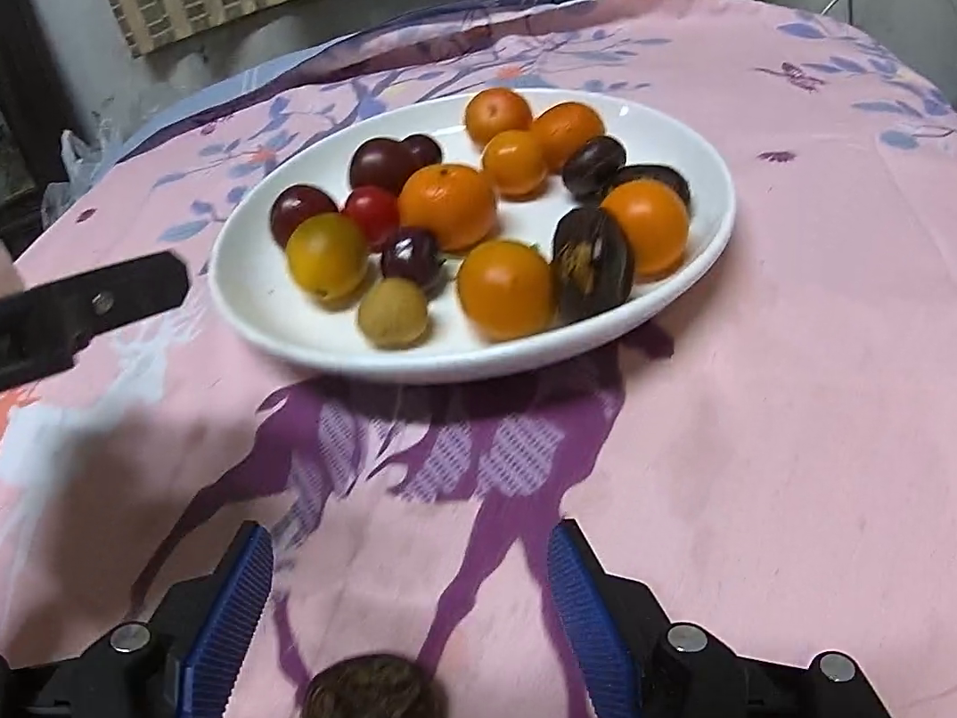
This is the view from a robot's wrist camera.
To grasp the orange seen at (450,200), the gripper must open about 0.04 m.
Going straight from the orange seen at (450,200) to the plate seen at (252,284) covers 0.10 m.
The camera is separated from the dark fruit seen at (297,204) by 0.26 m.
